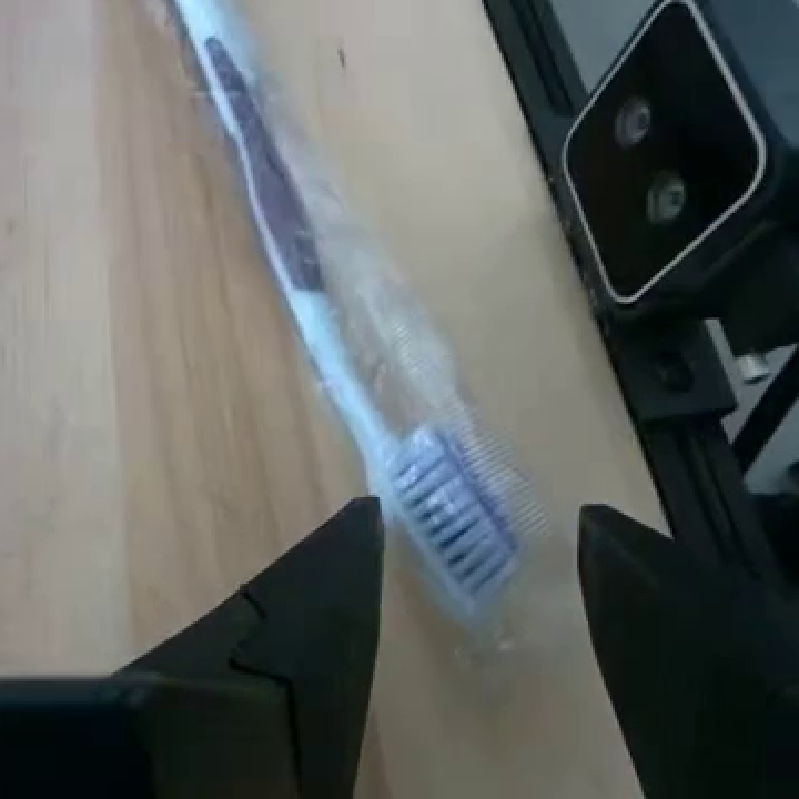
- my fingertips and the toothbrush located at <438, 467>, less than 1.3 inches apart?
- Yep
